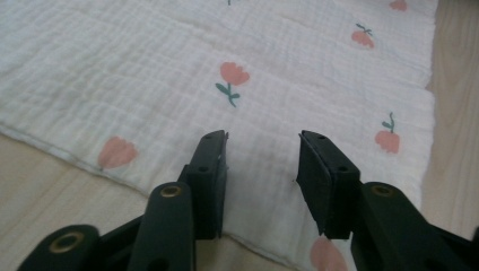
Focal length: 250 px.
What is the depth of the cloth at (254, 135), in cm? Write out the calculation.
True span ≈ 22.3 cm
Edges: (8, 135), (432, 135)
Span in the image = 432 − 8 = 424 px
Distance = focal length × true span ÷ span in the image = 250 × 22.3 ÷ 424 = 13.1 cm
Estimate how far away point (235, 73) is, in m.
0.143
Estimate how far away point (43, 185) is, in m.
0.096
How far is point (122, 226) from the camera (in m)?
0.062
